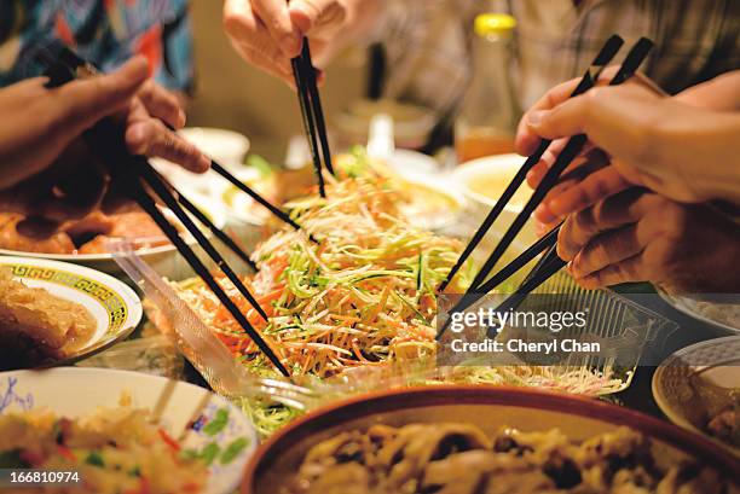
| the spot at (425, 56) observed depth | 1884 millimeters |
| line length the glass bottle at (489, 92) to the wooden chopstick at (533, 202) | 728 millimeters |
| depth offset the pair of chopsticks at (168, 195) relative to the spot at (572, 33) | -820 millimeters |
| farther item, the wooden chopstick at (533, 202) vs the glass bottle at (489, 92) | The glass bottle |
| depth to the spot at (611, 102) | 593 millimeters |
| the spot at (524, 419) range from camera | 607 millimeters |
